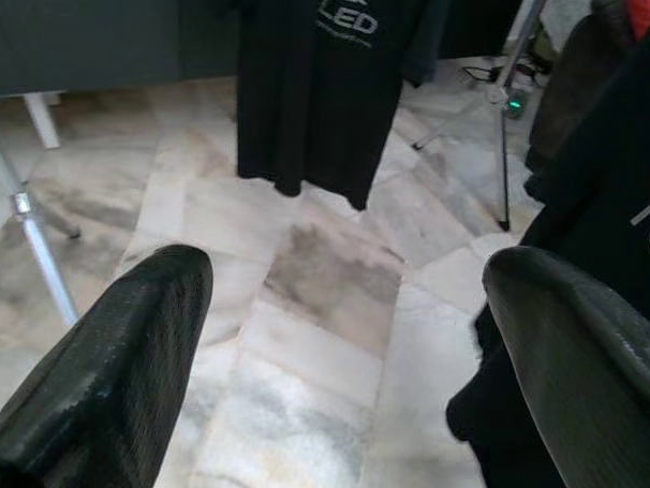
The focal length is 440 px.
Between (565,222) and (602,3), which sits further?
(602,3)

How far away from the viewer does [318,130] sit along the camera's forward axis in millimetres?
844

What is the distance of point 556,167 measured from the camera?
16.71 inches

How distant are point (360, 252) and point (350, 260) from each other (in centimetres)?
3.9

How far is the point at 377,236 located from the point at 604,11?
0.79m

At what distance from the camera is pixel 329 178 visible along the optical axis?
931 mm

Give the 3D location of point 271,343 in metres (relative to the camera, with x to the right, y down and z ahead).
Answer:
(-0.109, 0.204, 0.886)

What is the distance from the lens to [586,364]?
6.7cm

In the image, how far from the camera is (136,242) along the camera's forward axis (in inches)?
40.13

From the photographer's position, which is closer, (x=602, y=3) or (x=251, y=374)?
(x=251, y=374)

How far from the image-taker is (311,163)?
0.91 metres

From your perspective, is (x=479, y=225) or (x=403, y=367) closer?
(x=403, y=367)

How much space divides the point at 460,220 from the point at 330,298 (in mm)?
473

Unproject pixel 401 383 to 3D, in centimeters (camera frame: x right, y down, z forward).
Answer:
(15.3, 27.8, 86.5)

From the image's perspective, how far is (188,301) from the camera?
0.09 metres

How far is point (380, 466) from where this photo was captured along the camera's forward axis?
0.76m

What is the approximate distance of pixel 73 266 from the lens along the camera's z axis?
3.125 feet

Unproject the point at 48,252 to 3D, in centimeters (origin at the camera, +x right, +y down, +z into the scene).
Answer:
(-44.8, 1.4, 69.4)

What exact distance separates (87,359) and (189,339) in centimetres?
2.9

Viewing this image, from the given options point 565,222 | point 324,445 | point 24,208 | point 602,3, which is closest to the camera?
point 565,222

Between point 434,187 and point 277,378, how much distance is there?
2.486 feet

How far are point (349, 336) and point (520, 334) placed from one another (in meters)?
0.85

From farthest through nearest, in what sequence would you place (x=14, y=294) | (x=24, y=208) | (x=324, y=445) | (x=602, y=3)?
(x=602, y=3) → (x=14, y=294) → (x=324, y=445) → (x=24, y=208)
